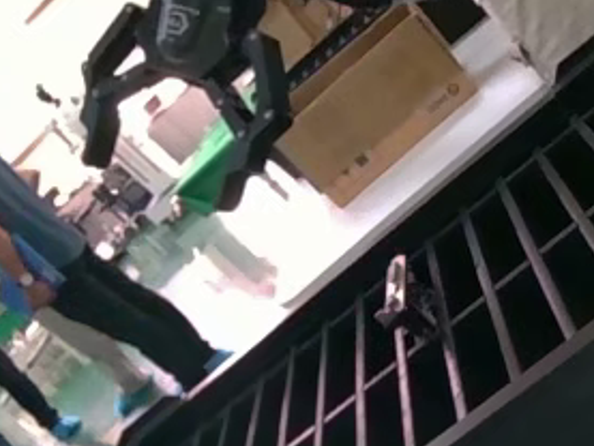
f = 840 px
how wide would u say the packaging seen at 382,95 is
(in feet) Round it.
1
how far away is the packaging seen at 382,95 from the camera in this shot
(in feet) Round it.
4
